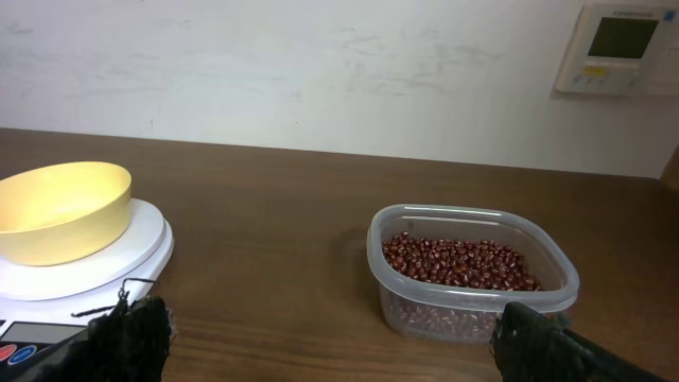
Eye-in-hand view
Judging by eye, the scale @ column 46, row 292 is 27.1 centimeters from the camera.
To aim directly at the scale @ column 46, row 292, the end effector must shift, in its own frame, down.
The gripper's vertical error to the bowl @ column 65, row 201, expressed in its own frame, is 8.4 centimeters down.
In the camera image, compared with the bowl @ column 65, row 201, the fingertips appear lower.
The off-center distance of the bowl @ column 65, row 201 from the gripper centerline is 28.0 centimeters left.
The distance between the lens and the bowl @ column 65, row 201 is 35.0 centimeters.
